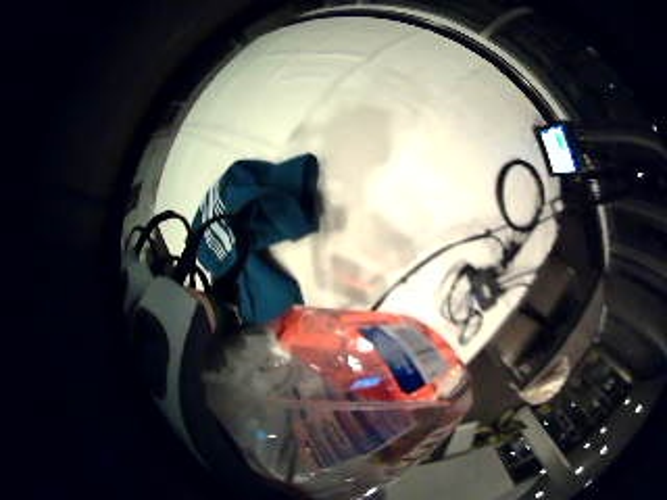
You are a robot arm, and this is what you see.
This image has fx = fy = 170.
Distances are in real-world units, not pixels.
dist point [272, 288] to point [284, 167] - 8 in
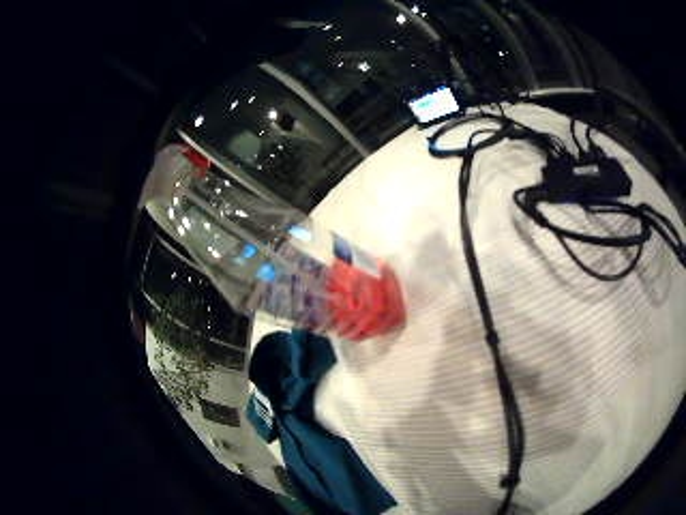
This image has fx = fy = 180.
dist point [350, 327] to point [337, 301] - 1 in
